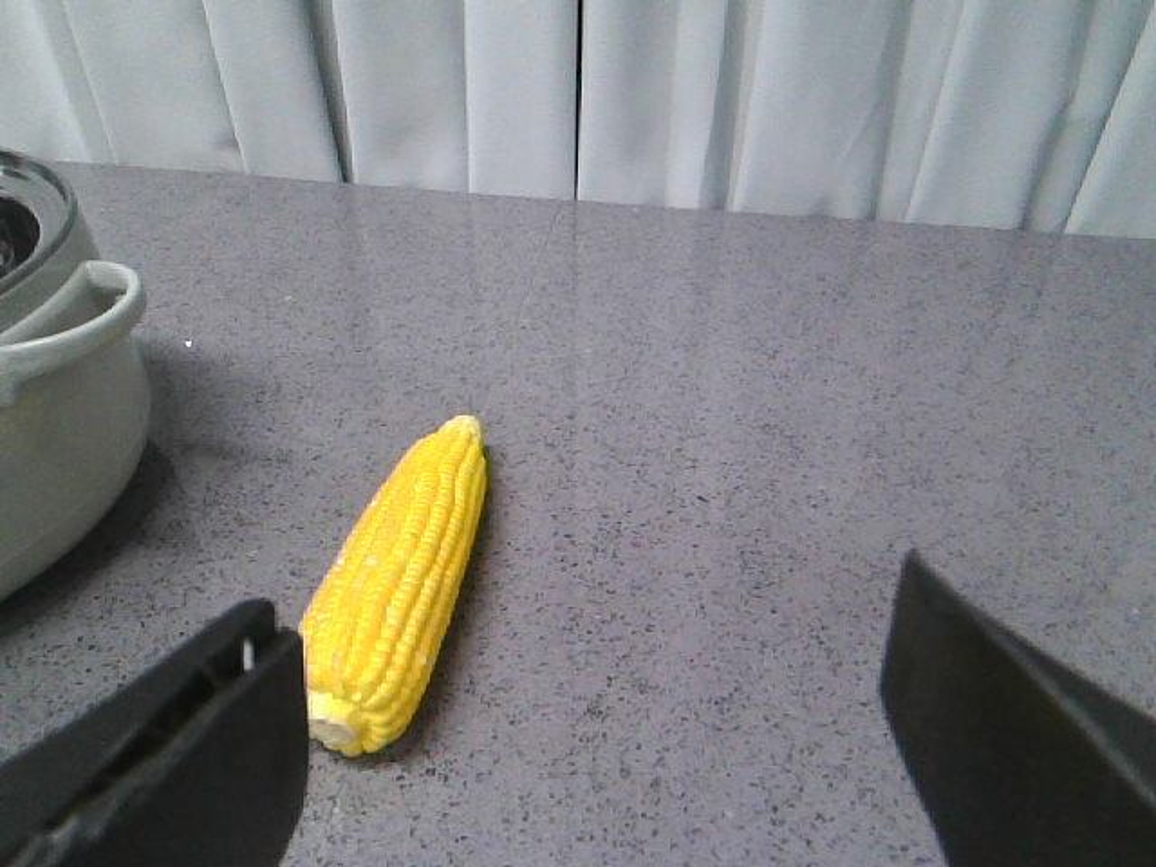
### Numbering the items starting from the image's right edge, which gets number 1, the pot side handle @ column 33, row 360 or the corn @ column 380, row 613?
The corn

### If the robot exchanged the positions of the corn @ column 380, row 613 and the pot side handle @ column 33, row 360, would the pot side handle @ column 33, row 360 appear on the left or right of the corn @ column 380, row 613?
Right

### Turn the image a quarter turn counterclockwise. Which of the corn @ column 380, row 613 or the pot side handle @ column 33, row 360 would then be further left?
The pot side handle

